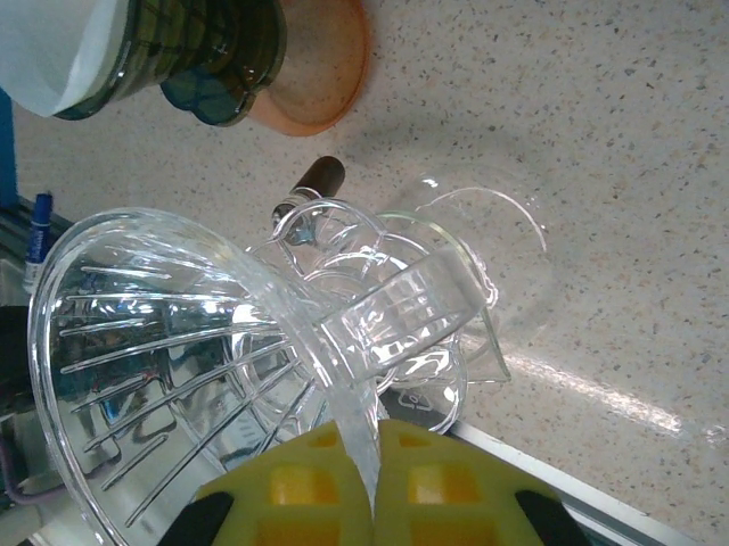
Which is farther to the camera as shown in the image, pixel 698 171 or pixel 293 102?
pixel 293 102

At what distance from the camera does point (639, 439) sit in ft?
0.82

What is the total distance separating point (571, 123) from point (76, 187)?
49.2cm

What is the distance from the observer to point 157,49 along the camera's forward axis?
172mm

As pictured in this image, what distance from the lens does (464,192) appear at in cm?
27.3

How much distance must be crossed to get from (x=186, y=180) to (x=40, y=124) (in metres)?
0.24

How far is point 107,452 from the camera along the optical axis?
158 mm

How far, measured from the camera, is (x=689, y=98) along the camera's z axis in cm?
21.0

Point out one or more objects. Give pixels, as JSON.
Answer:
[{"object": "clear dripper", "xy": [172, 341]}]

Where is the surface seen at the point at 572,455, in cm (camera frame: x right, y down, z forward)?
(12.7, 11.0, 27.2)

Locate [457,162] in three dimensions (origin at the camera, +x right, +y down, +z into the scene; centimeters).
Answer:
(5.5, -7.0, 27.1)

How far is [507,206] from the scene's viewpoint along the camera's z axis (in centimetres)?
26.2

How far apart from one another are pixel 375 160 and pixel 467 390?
0.17 metres

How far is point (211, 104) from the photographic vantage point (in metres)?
0.24

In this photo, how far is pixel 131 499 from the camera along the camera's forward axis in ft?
0.51

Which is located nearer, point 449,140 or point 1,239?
point 449,140

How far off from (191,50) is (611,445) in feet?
1.00

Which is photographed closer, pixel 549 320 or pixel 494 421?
pixel 549 320
